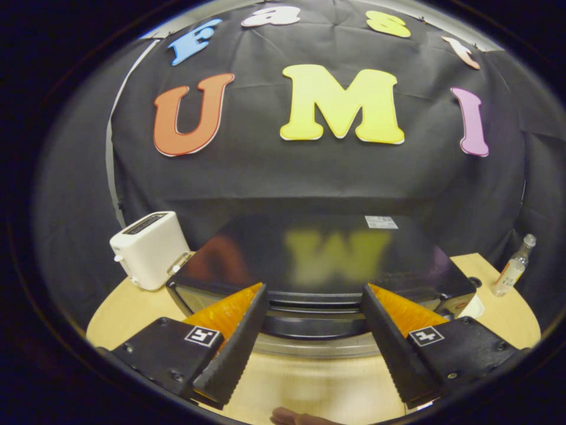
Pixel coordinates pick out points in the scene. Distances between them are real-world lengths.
The point at (271,241) and the point at (461,297) are 233 millimeters apart.
Ranking the point at (461,297) and the point at (458,262) by depth, the farther comes out as the point at (458,262).
The point at (246,307) lies at a distance from the point at (219,169) of about 481 millimeters.
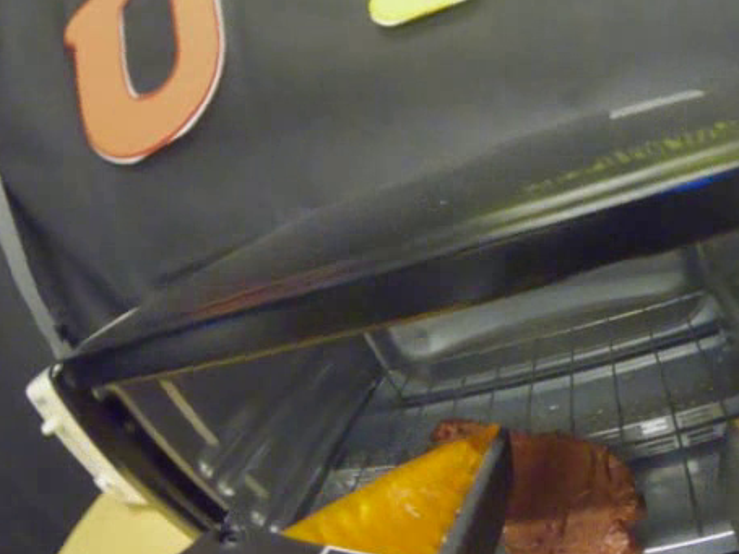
The food at pixel (574,510) and the toaster oven at pixel (609,351) are 150 millimeters apart.
Ranking the food at pixel (574,510) and the toaster oven at pixel (609,351) by depth, the farther comes out as the toaster oven.
The point at (249,127) lies at a distance from the point at (679,462) of about 537 millimeters.
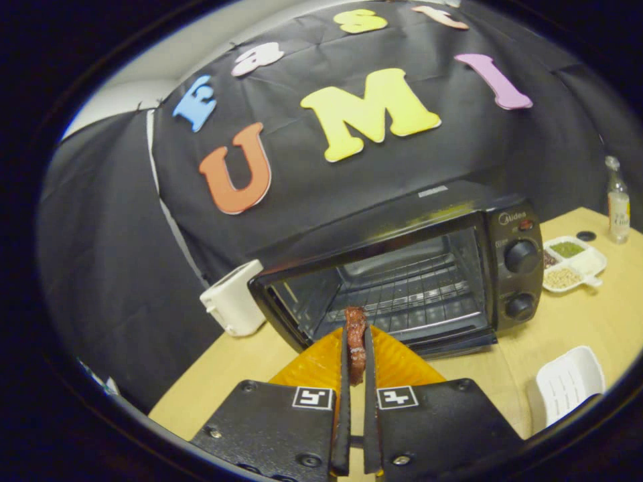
The toaster oven at pixel (406,268) and the orange plate at pixel (392,365) are 339 millimeters apart.
Ranking the point at (525,225) and the point at (238,189) by depth, the farther comes out as the point at (238,189).
The point at (457,227) lies at a distance from the point at (229,226) of about 746 millimeters.
